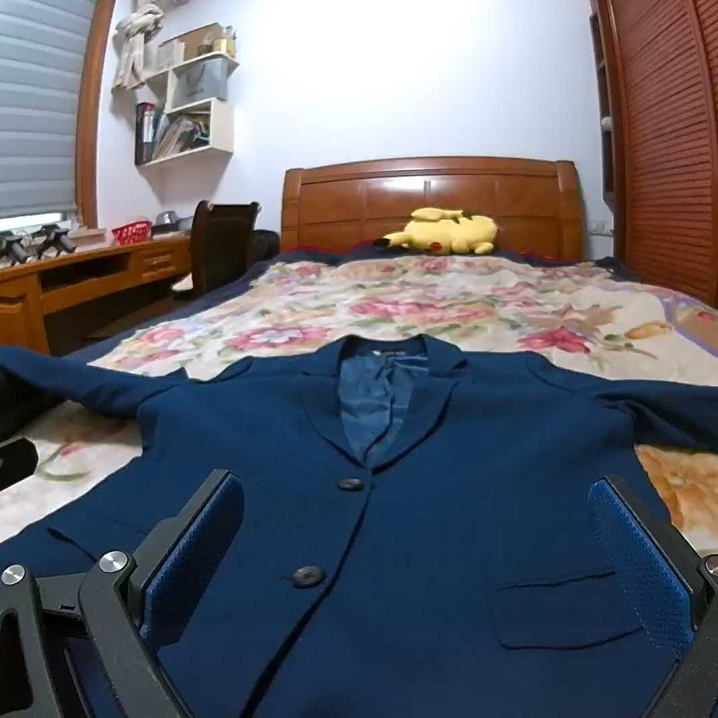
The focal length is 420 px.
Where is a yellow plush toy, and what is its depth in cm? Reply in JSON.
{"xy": [440, 231], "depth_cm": 166.7}
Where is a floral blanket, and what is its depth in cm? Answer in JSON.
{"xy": [613, 325], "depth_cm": 72.6}
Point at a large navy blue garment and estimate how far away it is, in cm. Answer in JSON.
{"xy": [469, 640], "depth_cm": 16.1}
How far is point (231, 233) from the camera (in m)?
1.443
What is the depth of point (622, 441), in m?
0.332
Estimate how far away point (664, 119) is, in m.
1.030
